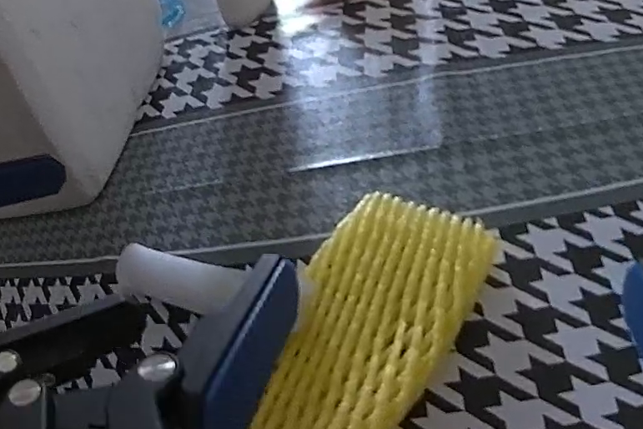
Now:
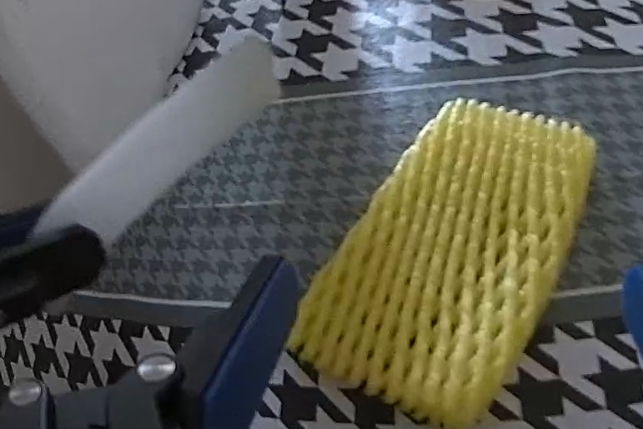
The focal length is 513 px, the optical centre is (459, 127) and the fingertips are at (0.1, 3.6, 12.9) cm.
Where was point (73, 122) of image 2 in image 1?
[74, 130]
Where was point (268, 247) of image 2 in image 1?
[212, 211]
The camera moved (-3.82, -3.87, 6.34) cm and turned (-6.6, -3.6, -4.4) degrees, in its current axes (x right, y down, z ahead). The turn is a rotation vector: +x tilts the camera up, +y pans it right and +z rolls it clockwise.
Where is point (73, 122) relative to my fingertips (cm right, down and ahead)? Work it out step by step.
Match in image 1: (74, 130)
Lens distortion: too large to triangulate
Estimated depth ≈ 16.6 cm
Right of the camera ≈ -15.8 cm
Down from the camera ≈ -0.2 cm
Offset = (right, down, depth) − fingertips = (-15.8, -0.2, 16.6) − (0.1, 3.6, 12.9) = (-15.9, -3.8, 3.7) cm
Would closing now pinch that exact spot? no
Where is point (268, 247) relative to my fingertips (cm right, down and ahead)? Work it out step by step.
Match in image 1: (212, 211)
Lens distortion: noticeable, but triangulation still works here
Without the rotation = (212, 211) rotated by (6.6, 3.6, 4.4) degrees = (250, 133)
Parallax in y = 133 − 247 = -114 px
Pixels from centre = 133 − 127 = 6 px
Depth = (focal length × move down − pixels from centre × move ahead) / parallax = (513 × (-3.87) − 6 × 6.34) / (-114) = (-1985.31 − 38.04) / (-114) = -2023.35 / (-114) = 17.7 cm
Right of the camera ≈ -7.1 cm
Down from the camera ≈ 4.5 cm
Offset = (right, down, depth) − fingertips = (-7.1, 4.5, 17.7) − (0.1, 3.6, 12.9) = (-7.2, 0.9, 4.8) cm
Would closing now pinch that exact spot? no
